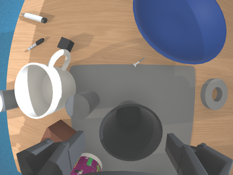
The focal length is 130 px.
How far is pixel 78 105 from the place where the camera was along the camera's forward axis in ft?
0.588

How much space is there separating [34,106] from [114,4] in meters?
0.261

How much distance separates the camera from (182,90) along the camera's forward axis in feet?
0.802

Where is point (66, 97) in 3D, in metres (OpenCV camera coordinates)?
(-0.086, 0.017, 0.215)

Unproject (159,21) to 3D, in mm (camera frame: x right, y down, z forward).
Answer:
(85, -136, 237)

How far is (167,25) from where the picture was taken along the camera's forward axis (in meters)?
0.236

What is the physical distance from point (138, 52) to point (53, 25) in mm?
202

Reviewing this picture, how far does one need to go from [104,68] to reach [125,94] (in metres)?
0.064

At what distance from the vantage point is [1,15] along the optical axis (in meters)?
1.116

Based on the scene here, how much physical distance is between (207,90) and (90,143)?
268mm

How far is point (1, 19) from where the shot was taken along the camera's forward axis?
3.670 ft

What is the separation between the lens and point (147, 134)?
0.187 metres

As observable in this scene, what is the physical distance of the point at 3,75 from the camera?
1138 mm

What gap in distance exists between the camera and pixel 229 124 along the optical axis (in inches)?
9.50

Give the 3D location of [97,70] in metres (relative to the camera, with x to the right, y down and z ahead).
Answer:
(-0.037, -0.033, 0.253)

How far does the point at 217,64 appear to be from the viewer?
0.238m

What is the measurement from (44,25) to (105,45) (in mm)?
165
